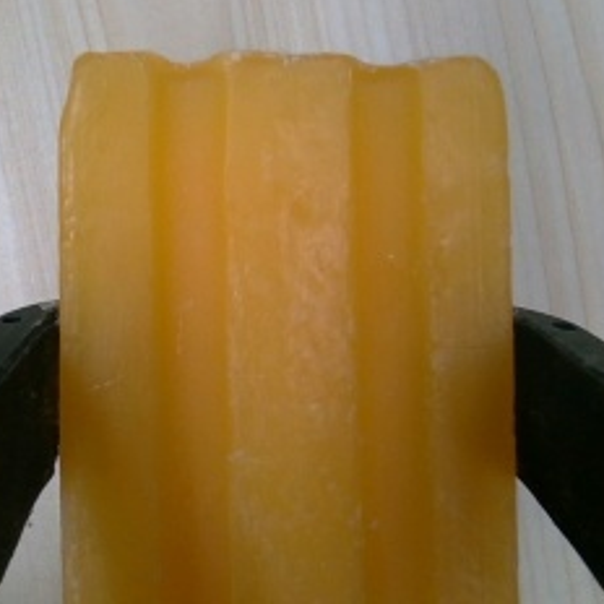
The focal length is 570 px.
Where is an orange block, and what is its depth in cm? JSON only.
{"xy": [287, 467], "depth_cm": 7.6}
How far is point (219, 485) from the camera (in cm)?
7.6
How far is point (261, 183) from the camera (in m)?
0.077
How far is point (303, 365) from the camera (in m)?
0.076
